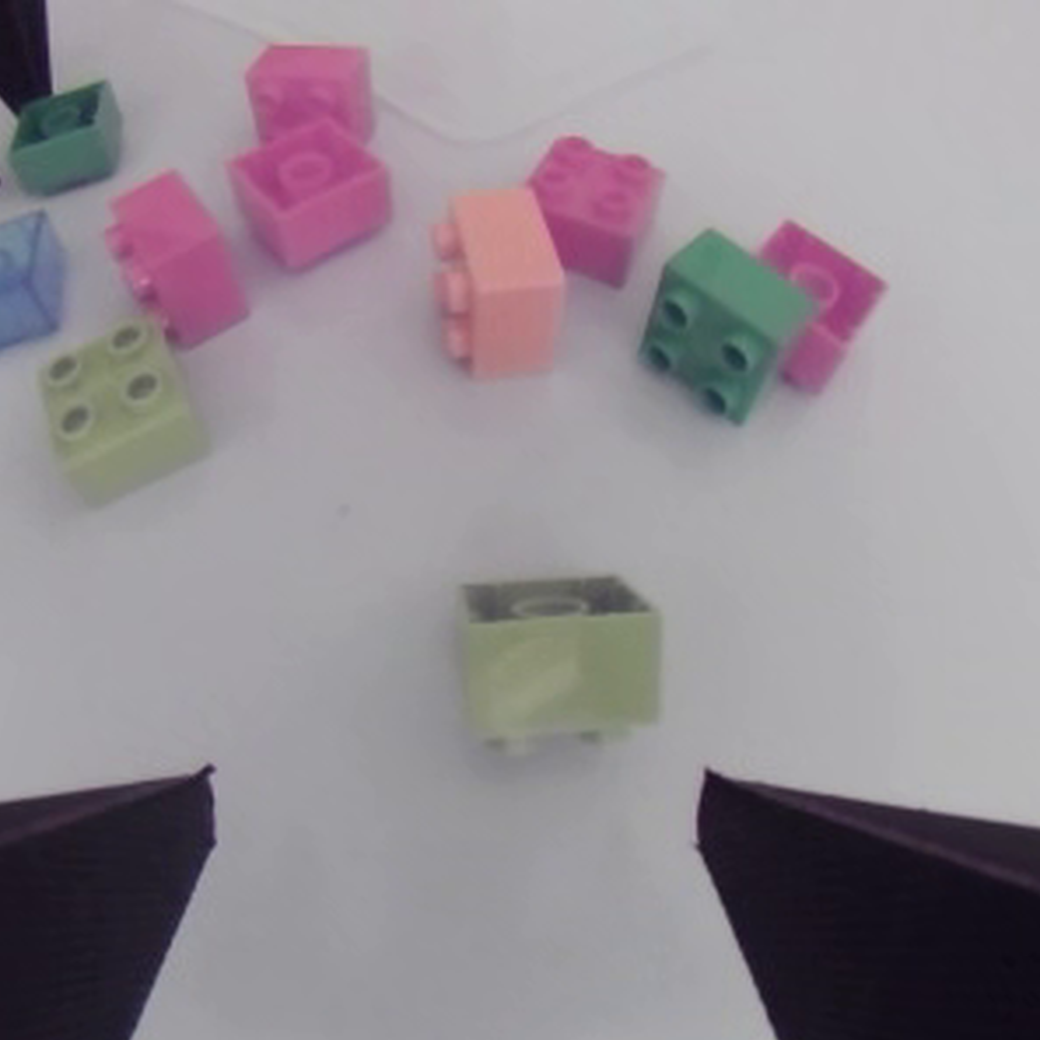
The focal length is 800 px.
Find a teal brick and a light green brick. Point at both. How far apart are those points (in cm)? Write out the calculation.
Teal brick: at (64, 145), depth: about 19.4 cm
Light green brick: at (562, 632), depth: about 12.1 cm
Difference across the image: about 19.8 cm
Depth difference = 19.4 - 12.1 = 7.3 cm
Straight-line distance = sqrt(difference across the image^2 + depth difference^2) = sqrt(19.8^2 + 7.3^2) = 21.1 cm
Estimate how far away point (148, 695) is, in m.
0.153
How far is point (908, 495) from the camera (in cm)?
17.1
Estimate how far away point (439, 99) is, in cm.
22.1
